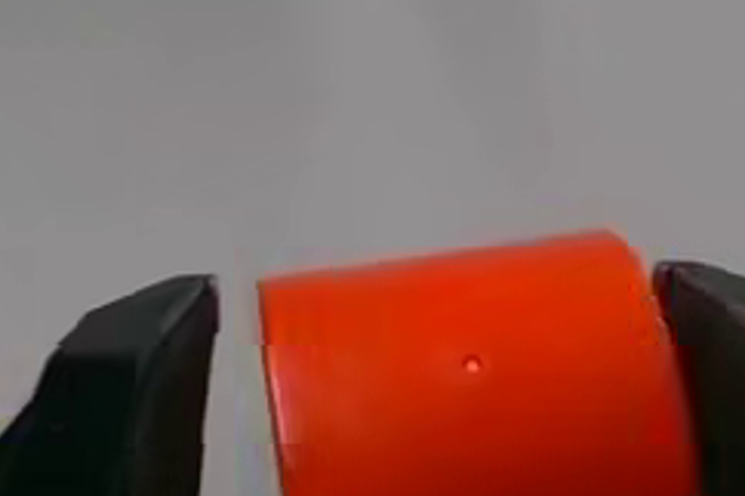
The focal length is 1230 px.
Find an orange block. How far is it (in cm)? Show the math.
Pixel: (478, 411)
Edge pixels: (281, 483), (689, 425)
Size in pixels = √((689 − 281)² + (483 − 425)²) = 412 px
Physical size ≈ 3.1 cm
Depth = focal length × physical size / size in pixels = 1230 × 3.1 / 412 = 9.3 cm
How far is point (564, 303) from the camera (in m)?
0.097
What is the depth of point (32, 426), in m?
0.075
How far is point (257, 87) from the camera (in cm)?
16.7
